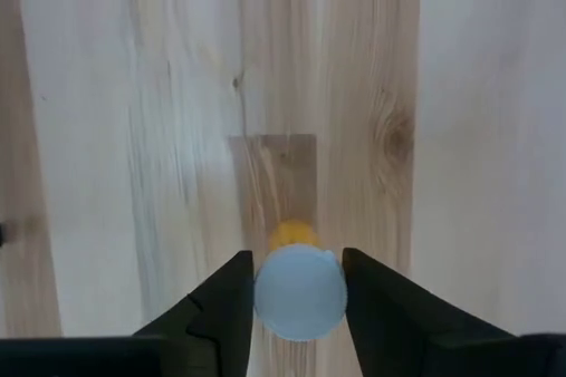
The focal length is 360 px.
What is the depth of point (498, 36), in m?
0.154
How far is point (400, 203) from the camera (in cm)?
16.8
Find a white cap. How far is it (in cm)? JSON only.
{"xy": [299, 284], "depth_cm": 9.6}
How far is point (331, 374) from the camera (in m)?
0.183
